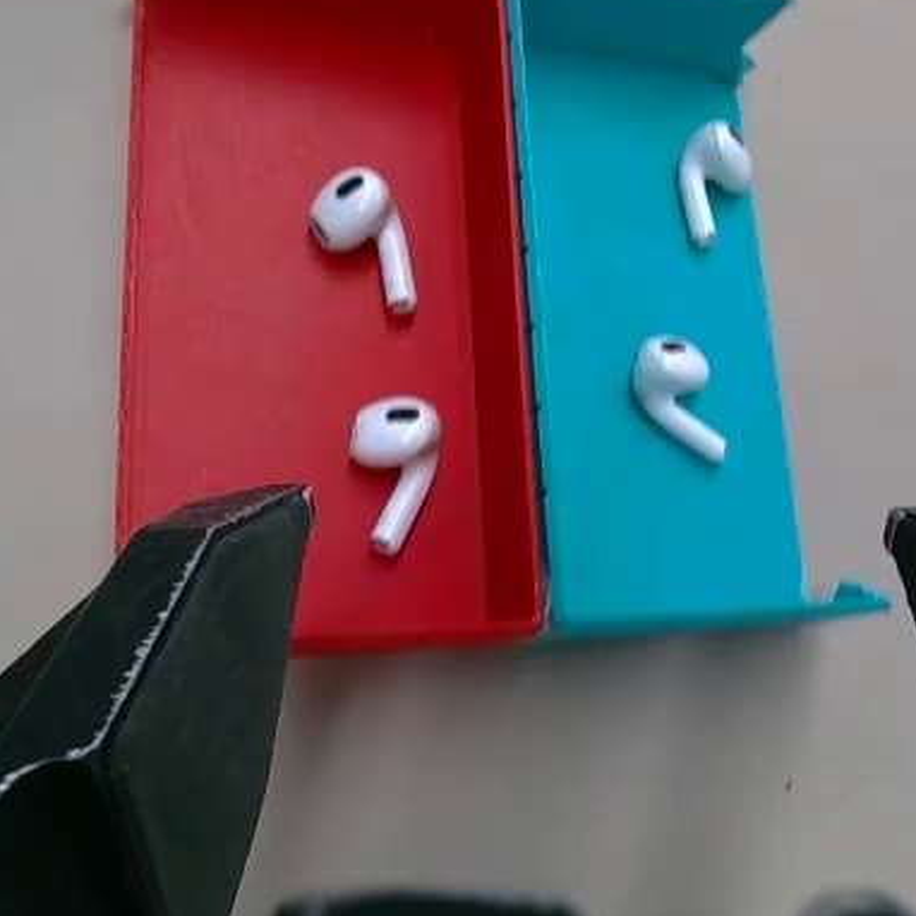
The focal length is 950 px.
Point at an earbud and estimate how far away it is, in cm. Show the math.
Position in the image: (351, 209)
Endpoints: (326, 186), (411, 271)
Span in pixels = sqrt((411 - 326)^2 + (271 - 186)^2) = 120 px
Physical span ≈ 2.3 cm
Depth = focal length * physical span / span in pixels = 950 * 2.3 / 120 = 18.2 cm
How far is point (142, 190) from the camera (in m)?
0.186
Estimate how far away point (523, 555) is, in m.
0.167
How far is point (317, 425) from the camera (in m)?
0.185
